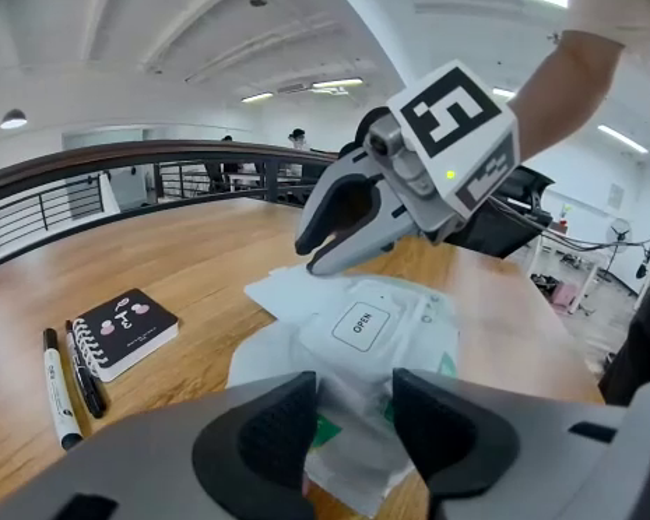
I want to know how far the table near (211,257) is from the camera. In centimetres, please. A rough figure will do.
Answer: 32 cm.
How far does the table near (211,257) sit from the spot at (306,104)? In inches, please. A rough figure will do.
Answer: Estimated: 243 in.
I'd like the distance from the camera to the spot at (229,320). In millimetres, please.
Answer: Close to 201 mm.
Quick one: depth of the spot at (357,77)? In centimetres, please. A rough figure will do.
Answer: Maybe 398 cm.
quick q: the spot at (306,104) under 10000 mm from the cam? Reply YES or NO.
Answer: YES
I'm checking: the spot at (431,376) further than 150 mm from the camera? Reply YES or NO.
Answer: NO
